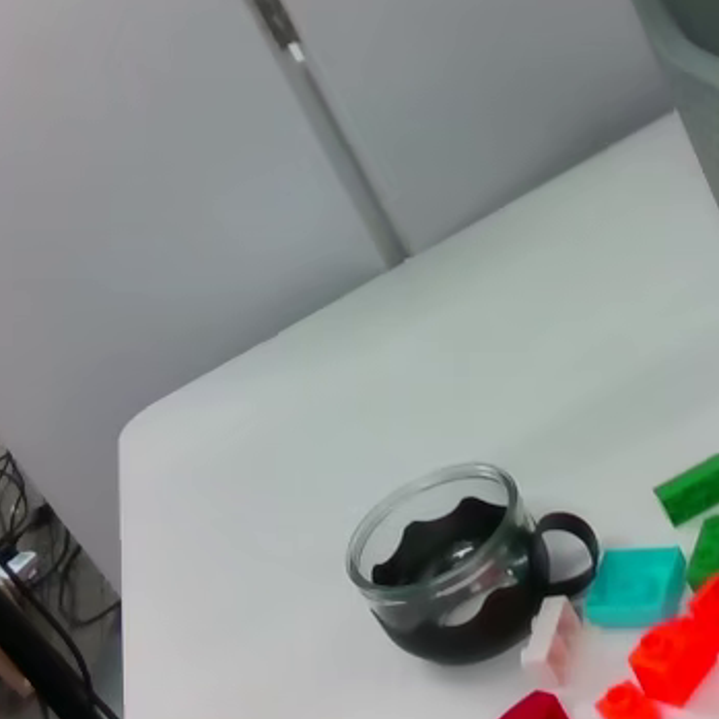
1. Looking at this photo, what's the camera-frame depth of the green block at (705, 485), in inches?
Estimated at 19 in.
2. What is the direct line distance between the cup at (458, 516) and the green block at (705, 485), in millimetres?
Straight line: 99 mm.
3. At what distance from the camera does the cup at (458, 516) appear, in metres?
It's about 0.51 m away.
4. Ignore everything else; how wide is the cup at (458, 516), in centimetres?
Maybe 7 cm.
